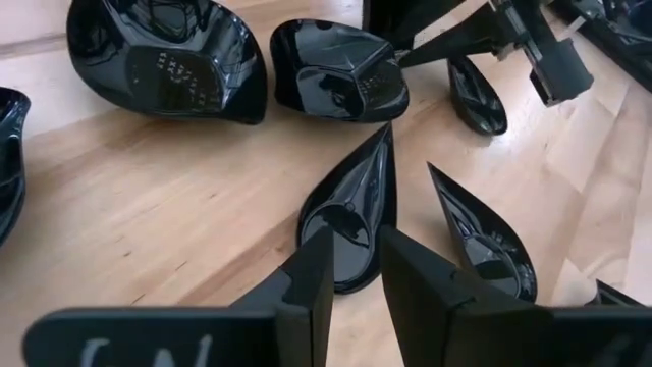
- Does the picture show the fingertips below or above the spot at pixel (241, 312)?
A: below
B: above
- B
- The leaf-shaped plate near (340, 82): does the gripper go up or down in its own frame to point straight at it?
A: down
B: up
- B
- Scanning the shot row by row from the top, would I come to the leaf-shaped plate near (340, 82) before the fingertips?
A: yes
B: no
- A
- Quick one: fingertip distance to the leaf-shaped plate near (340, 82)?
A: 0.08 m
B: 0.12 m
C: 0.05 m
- B
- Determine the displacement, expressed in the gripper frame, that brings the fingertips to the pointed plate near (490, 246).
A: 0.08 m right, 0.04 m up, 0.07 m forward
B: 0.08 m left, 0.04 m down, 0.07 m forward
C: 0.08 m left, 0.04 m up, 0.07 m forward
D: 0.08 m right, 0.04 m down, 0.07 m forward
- D
